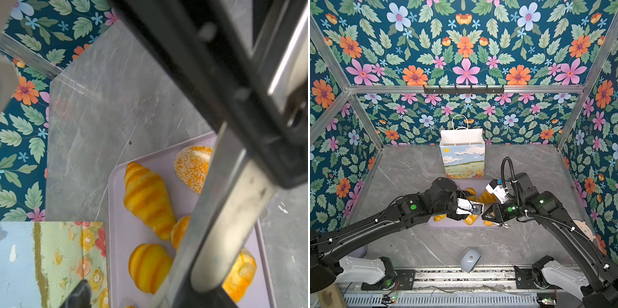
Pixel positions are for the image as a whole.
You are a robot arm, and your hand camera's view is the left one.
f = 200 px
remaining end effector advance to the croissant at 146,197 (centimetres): 21.4
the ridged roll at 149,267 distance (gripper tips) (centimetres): 22.2
